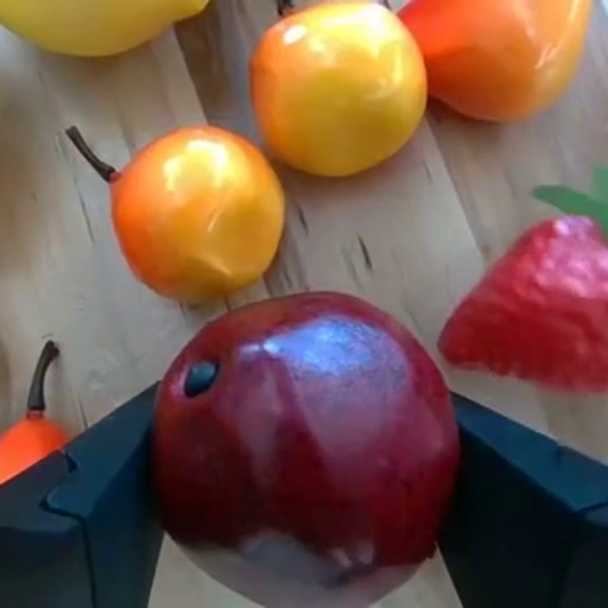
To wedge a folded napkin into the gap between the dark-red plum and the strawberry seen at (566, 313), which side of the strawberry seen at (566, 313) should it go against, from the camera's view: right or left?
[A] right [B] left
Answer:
B
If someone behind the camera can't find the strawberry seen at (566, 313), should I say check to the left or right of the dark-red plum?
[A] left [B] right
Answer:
B
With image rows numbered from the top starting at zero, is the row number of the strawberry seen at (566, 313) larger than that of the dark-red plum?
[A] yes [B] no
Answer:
B
